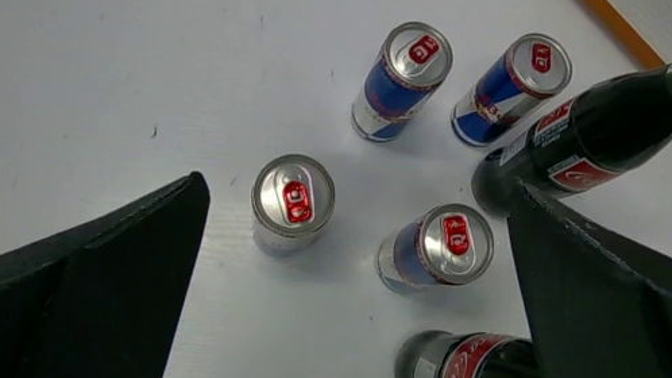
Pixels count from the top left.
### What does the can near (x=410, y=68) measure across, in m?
0.048 m.

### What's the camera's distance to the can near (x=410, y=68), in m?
0.375 m.

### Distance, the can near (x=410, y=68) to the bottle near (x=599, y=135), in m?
0.133 m.

